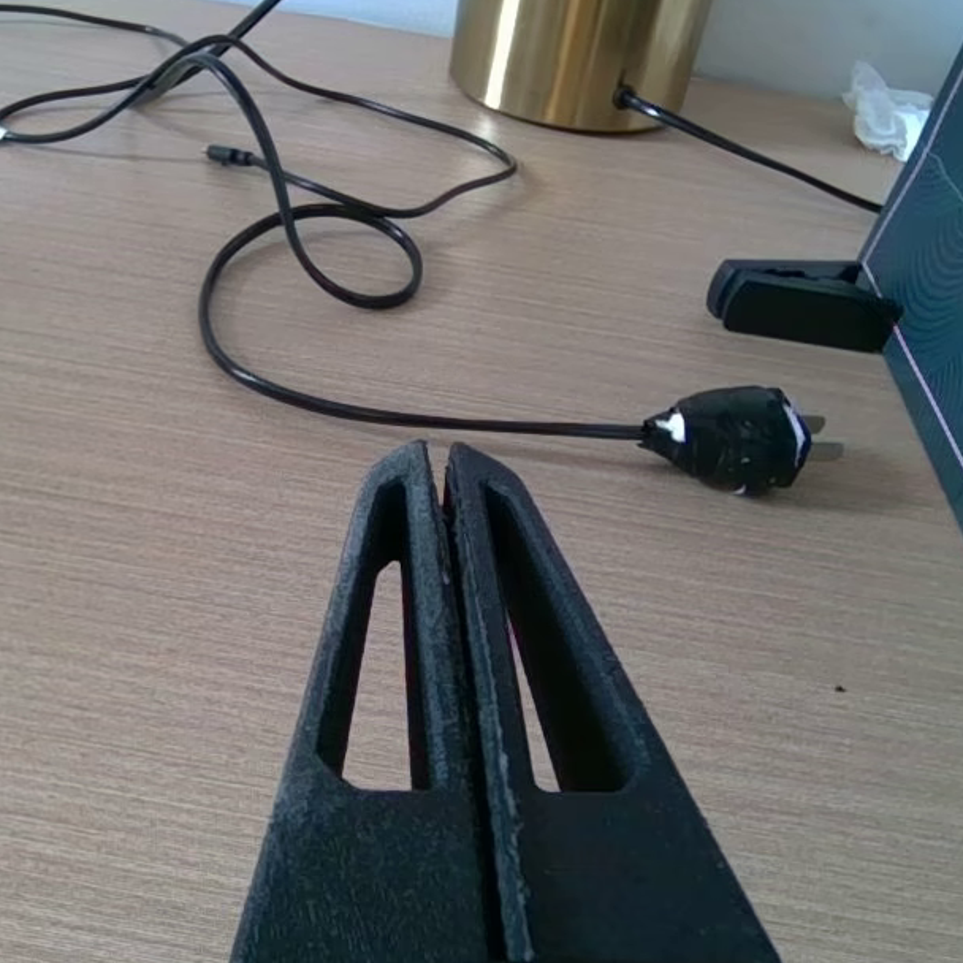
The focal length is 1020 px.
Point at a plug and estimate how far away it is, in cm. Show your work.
Location: (732, 434)
Opposite edges: (640, 441), (814, 441)
Size in pixels = 814 - 640 = 174 px
Physical size ≈ 5.2 cm
Depth = focal length * physical size / size in pixels = 1020 * 5.2 / 174 = 30.5 cm
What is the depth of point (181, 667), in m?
0.240
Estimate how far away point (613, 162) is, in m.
0.495
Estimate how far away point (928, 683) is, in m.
0.265
